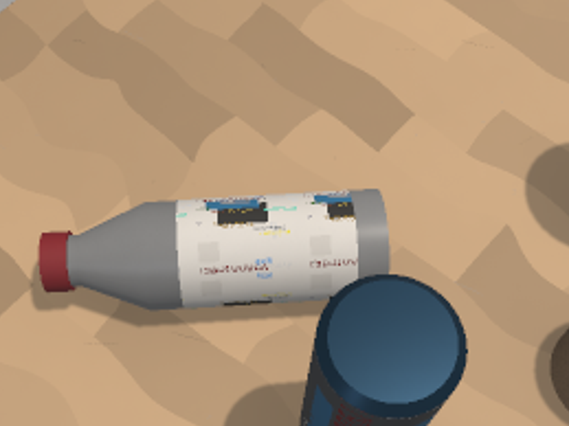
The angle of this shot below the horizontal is 62 deg.
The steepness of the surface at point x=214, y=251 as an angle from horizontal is 24 deg.
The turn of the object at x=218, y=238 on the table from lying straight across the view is 5 deg.
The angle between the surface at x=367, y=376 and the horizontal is 0 deg.
